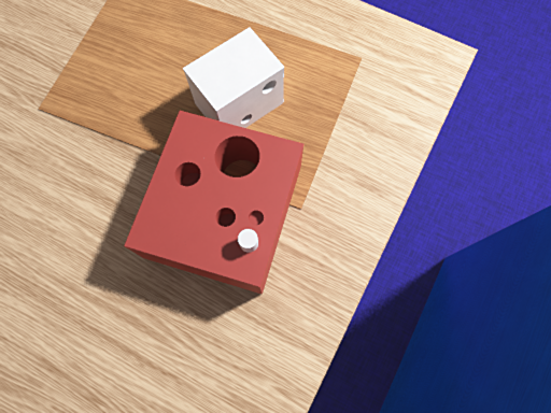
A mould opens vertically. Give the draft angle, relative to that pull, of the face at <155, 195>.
About 90 degrees

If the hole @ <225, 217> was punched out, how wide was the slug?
About 2 centimeters

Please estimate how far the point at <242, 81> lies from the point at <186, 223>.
About 16 centimeters

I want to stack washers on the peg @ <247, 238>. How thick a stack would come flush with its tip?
About 2 centimeters

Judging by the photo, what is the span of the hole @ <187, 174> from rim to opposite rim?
About 3 centimeters

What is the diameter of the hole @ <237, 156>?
About 5 centimeters

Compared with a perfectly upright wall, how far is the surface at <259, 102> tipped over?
About 0 degrees

